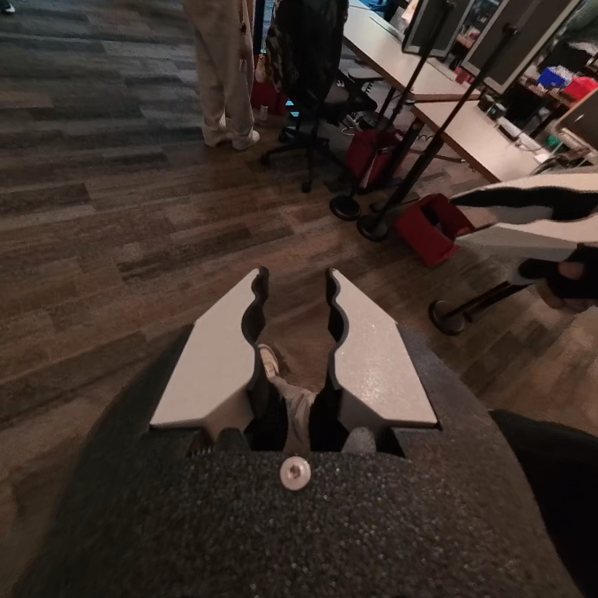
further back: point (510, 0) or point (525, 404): point (525, 404)
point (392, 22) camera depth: 8ft
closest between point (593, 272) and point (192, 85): point (593, 272)
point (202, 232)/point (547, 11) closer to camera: point (547, 11)
